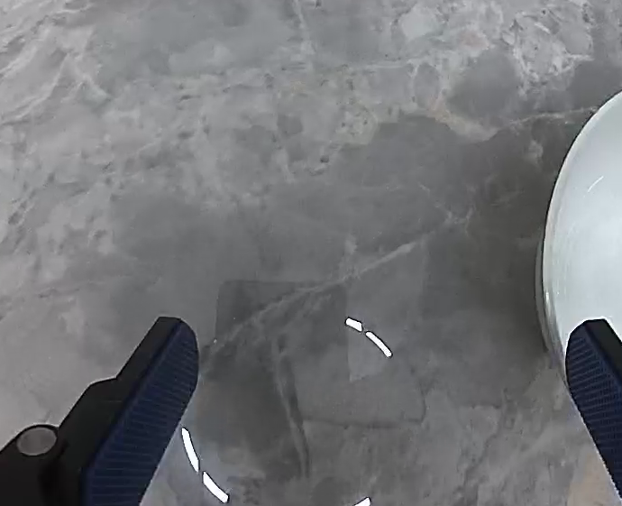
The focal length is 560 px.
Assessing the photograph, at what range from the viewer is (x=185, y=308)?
19.4 cm

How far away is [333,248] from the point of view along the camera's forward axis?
7.84 inches

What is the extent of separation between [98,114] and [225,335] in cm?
9.6

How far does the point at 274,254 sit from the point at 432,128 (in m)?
0.077

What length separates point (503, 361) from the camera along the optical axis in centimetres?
19.7

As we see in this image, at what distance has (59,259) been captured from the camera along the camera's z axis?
0.634ft

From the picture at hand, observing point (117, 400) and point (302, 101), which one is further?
point (302, 101)

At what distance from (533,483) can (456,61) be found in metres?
0.172

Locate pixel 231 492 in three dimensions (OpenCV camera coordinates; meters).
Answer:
(-0.030, 0.086, 0.187)

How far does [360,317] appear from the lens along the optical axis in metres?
0.196

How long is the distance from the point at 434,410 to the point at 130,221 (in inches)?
5.07

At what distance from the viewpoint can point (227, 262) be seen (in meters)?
0.197

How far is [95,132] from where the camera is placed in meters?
0.200

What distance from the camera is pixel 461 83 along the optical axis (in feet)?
0.688

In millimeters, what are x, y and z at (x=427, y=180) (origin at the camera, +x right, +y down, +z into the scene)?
(43, -27, 204)

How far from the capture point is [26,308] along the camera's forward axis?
0.190 metres

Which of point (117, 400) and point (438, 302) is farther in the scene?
point (438, 302)

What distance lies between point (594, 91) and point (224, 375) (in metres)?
0.190

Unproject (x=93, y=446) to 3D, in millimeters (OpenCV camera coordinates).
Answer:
(-34, 30, 78)

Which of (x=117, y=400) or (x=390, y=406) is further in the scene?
(x=390, y=406)

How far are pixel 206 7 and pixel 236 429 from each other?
16.1 cm
